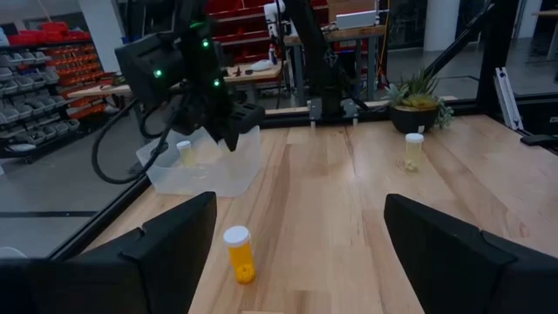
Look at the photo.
**Question:** farther from camera: pixel (444,12) or pixel (200,180)?
**Answer:** pixel (444,12)

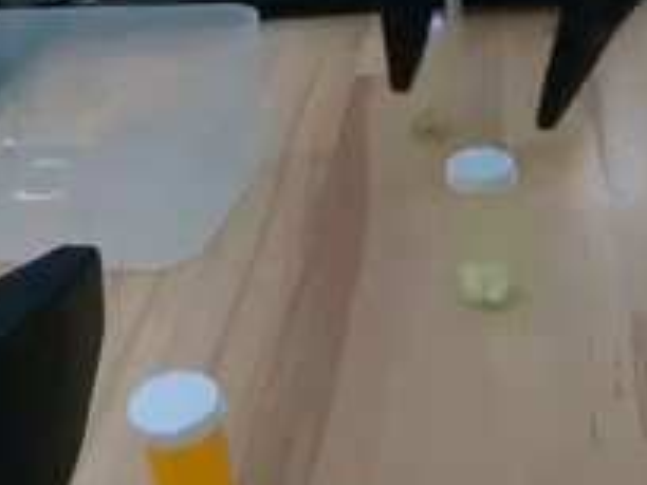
**Question:** farther from camera: pixel (528,55) or pixel (118,144)?
**Answer:** pixel (528,55)

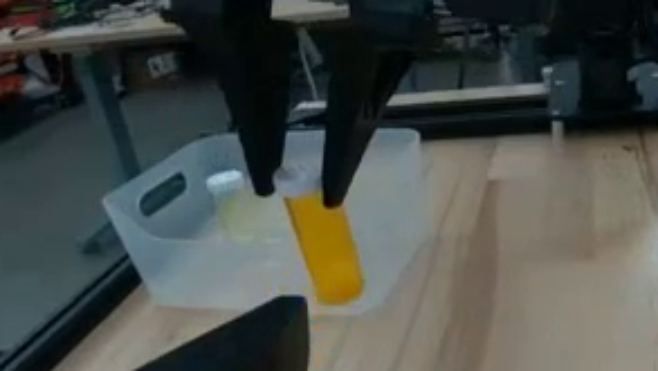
**Question:** farther from camera: pixel (147,228) or pixel (488,147)?
**Answer:** pixel (488,147)

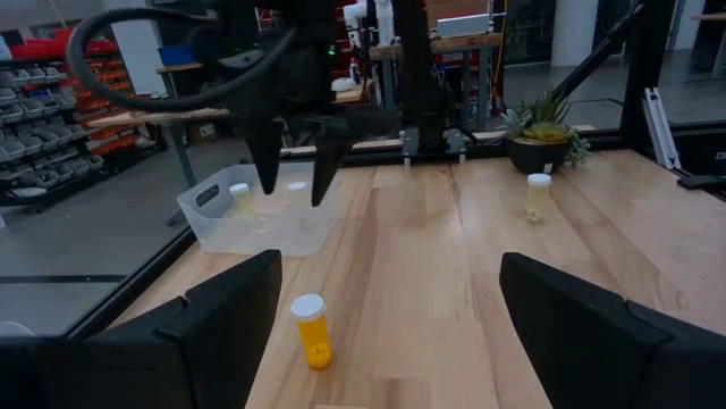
**Question:** farther from camera: pixel (159,205) or pixel (419,50)?
**Answer:** pixel (159,205)

